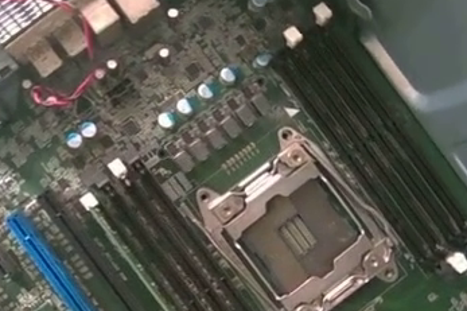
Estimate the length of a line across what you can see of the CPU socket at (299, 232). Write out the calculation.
Real span ~ 8.2 cm
Opposite edges: (254, 174), (348, 295)
Apparent span = sqrt((348 - 254)**2 + (295 - 174)**2) = 153 px
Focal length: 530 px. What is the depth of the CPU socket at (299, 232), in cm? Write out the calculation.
Depth = focal length * real span / apparent span = 530 * 8.2 / 153 = 28.4 cm
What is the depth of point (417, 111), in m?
0.288
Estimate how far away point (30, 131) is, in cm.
28.8
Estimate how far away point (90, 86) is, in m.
0.288
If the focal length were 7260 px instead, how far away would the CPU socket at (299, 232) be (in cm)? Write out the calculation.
Depth = focal length * real span / apparent span = 7260 * 8.2 / 153 = 389.1 cm
